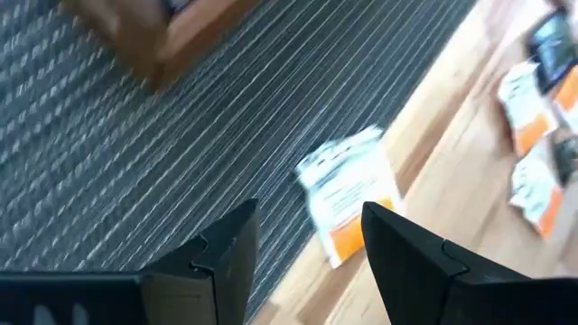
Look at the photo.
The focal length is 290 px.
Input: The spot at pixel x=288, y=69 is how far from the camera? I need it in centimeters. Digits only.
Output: 17.0
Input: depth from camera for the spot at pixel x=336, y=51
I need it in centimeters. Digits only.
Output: 18.4
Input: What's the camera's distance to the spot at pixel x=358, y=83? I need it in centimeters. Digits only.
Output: 19.2
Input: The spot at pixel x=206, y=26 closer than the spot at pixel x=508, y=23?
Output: yes
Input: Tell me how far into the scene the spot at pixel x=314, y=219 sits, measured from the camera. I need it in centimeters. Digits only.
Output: 17.6
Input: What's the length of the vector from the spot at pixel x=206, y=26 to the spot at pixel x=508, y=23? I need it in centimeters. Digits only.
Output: 28.3
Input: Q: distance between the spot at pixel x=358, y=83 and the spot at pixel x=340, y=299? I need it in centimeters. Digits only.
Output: 14.1
